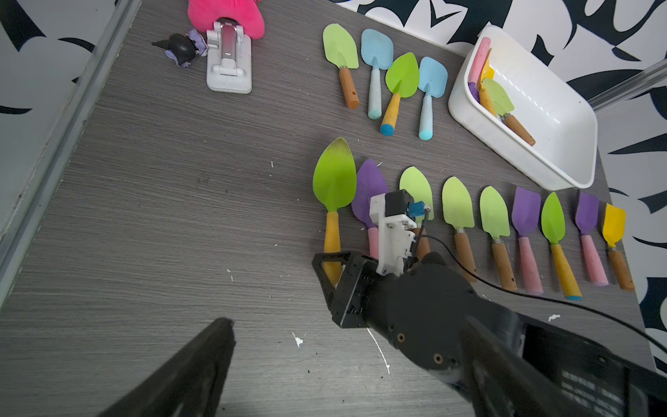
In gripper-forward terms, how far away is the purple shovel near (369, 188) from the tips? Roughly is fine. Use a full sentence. Ignoring sideways offset, the purple shovel near (369, 188) is ahead of the fingertips along the tool axis by 30 centimetres.
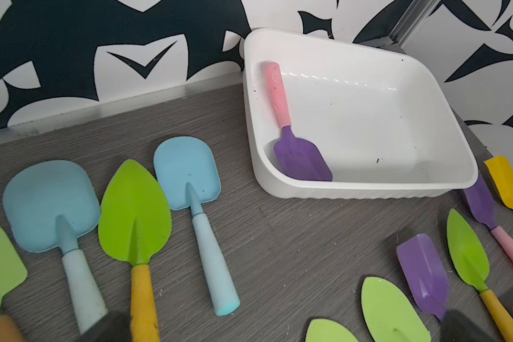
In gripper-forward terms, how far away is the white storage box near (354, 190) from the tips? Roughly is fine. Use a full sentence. Ignoring sideways offset, the white storage box near (354, 190) is ahead of the fingertips along the tool axis by 27 centimetres.
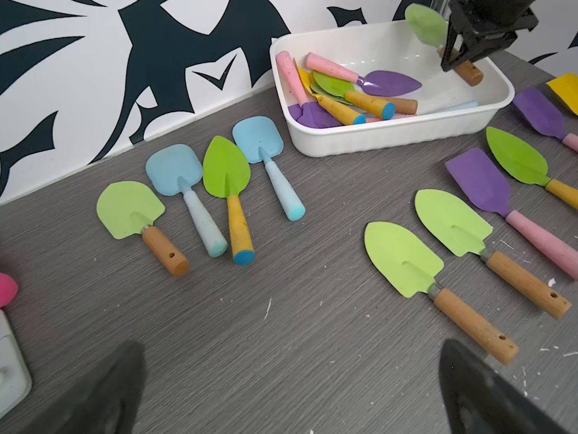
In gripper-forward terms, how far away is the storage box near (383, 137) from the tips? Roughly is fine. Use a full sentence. Ignoring sideways offset, the storage box near (383, 137) is ahead of the fingertips along the tool axis by 37 centimetres.
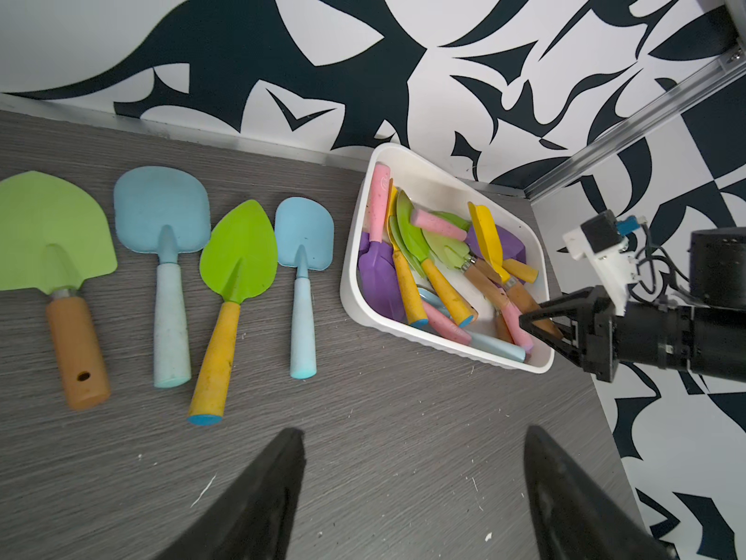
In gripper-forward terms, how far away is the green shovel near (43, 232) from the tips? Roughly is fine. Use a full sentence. Ignoring sideways offset, the green shovel near (43, 232) is ahead of the fingertips along the tool axis by 18 centimetres.
